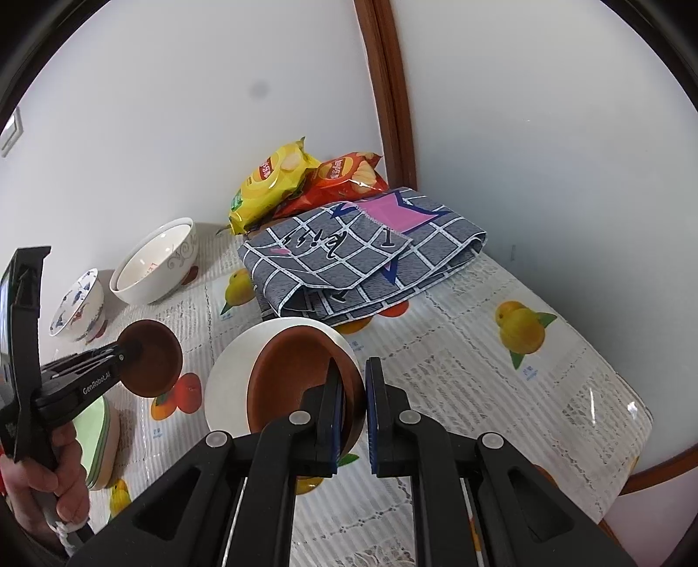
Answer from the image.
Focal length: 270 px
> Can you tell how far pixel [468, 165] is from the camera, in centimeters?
It's about 41.1 centimeters away.
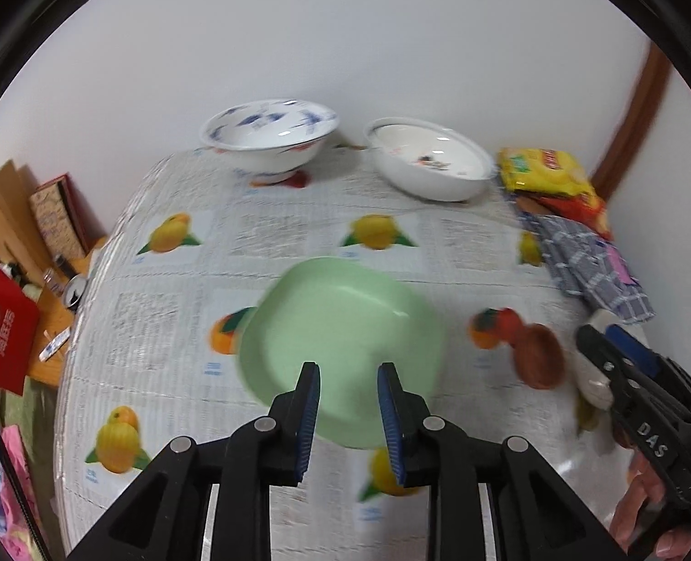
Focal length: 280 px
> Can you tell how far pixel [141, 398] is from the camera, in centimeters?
It's about 18.1 centimeters away.
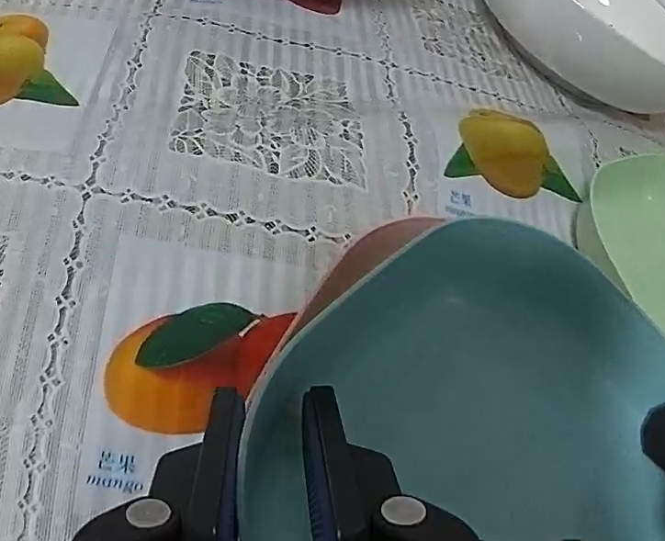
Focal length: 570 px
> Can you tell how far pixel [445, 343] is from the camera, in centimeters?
It's about 16.0 centimeters away.
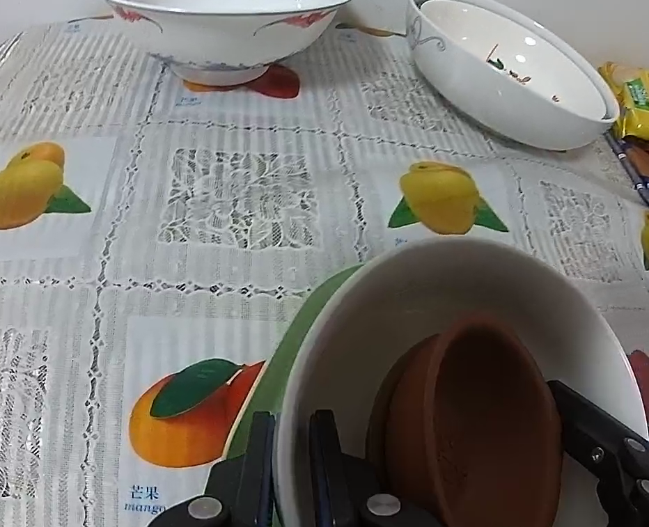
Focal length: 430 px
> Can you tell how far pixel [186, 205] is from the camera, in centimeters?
It's about 21.4 centimeters away.
